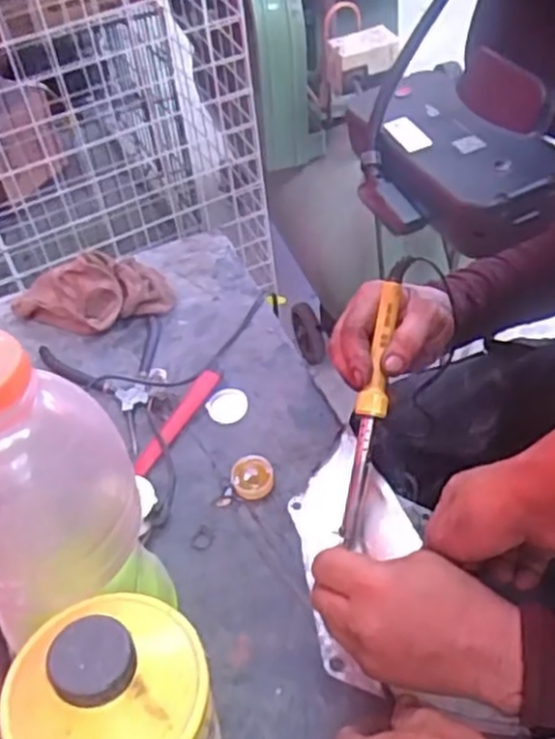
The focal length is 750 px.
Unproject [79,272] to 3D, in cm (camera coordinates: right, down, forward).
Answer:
(-19.1, -9.3, 74.3)

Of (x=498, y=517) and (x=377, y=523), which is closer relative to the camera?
(x=498, y=517)

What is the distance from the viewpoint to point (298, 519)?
1.902 feet

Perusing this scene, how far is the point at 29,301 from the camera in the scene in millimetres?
741

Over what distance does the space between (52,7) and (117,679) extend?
1.191 meters

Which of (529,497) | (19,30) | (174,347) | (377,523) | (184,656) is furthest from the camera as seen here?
(19,30)

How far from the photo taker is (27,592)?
337 millimetres

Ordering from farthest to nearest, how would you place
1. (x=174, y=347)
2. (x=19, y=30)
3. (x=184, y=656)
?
(x=19, y=30) → (x=174, y=347) → (x=184, y=656)

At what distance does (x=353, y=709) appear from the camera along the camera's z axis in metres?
0.484

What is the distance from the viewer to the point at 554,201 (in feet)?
0.880

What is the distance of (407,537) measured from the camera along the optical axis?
54.6 centimetres

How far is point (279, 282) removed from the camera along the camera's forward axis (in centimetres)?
146.1

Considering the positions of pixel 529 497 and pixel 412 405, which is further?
pixel 412 405

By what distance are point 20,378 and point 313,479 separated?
0.344m

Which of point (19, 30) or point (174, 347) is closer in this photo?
point (174, 347)

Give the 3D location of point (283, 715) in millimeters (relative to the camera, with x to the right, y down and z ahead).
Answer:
(4, 224, 484)

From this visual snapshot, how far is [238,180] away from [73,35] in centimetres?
36.3

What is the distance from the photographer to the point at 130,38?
1304 millimetres

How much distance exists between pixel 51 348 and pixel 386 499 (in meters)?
0.351

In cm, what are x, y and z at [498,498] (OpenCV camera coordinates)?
(12.8, 7.5, 43.1)

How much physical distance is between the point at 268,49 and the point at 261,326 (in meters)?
0.597

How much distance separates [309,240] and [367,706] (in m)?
0.966

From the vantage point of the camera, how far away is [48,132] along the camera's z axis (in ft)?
4.501
